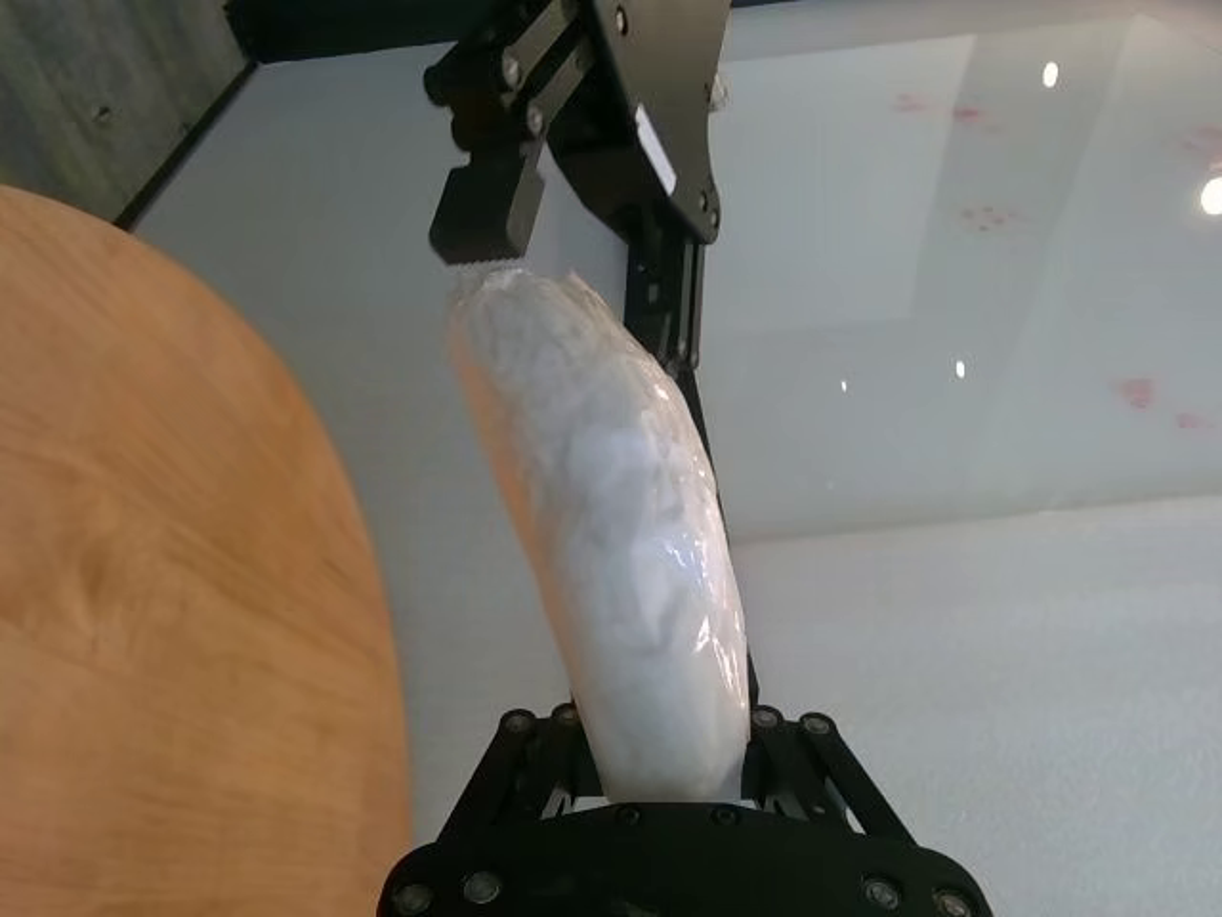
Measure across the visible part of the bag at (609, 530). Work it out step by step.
Real size ≈ 3.8 cm
Endpoints: (529, 559), (716, 493)
Size in pixels = √((716 − 529)² + (559 − 493)²) = 198 px
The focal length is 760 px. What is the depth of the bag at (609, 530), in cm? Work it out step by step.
Depth = focal length × real size ÷ size in pixels = 760 × 3.8 ÷ 198 = 14.6 cm
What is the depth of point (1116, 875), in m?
0.527
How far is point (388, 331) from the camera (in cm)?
112.8
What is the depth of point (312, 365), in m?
1.092
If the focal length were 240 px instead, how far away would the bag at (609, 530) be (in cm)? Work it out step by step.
Depth = focal length × real size ÷ size in pixels = 240 × 3.8 ÷ 198 = 4.6 cm
